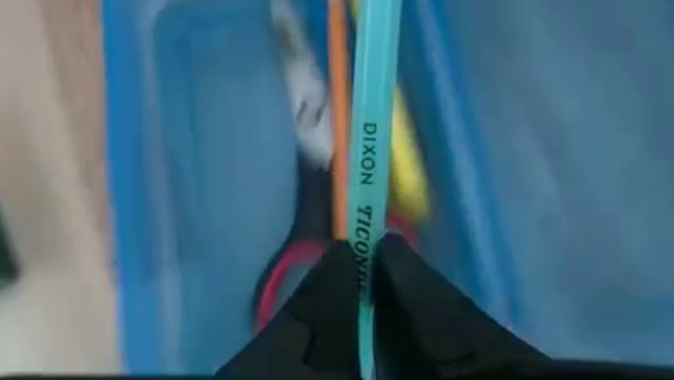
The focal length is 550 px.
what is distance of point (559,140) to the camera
25.0 cm
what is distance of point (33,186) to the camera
25.8 cm
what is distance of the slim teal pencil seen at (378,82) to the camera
9.4 cm
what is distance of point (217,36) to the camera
26.9 cm
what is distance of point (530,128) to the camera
25.2 cm
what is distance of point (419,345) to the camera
6.9 cm
